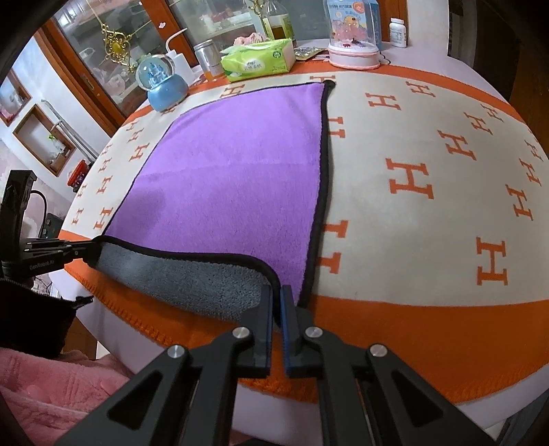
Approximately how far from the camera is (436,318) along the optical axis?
11.3 cm

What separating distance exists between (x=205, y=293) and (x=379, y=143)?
0.734 ft

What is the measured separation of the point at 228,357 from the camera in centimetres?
5.9

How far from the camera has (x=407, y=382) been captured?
0.143ft

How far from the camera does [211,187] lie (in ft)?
0.704

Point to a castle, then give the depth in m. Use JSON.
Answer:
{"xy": [156, 73], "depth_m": 0.316}

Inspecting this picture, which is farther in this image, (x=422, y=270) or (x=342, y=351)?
(x=422, y=270)

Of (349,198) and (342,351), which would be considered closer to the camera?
(342,351)

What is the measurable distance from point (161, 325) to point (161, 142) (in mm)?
302

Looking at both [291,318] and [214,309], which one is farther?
[214,309]

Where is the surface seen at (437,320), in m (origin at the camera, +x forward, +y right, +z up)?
(0.112, 0.120, -0.063)

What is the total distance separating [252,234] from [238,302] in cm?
6.3

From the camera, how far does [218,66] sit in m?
0.364

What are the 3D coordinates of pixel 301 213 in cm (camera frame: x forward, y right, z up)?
(17.4, 2.1, 1.8)

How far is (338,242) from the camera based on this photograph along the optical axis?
0.160 metres

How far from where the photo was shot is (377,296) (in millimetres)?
134

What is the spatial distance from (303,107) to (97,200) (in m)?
0.424

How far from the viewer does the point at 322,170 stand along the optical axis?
0.185 metres
